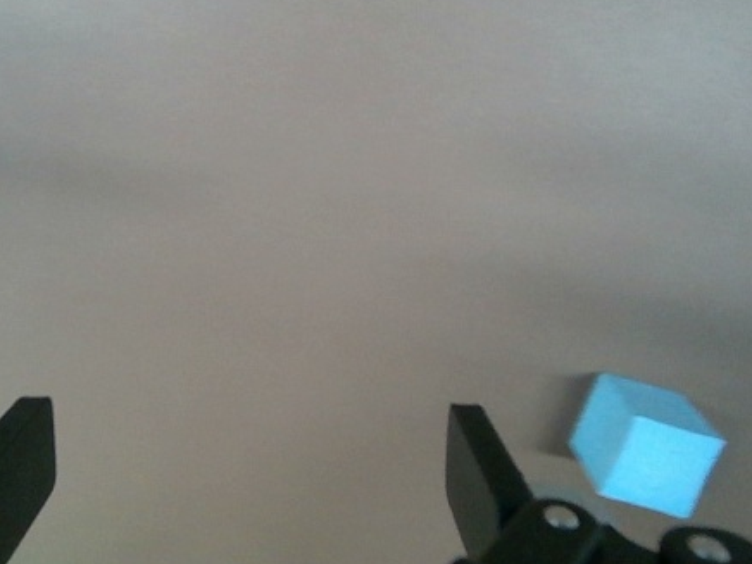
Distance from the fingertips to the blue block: 37 centimetres.
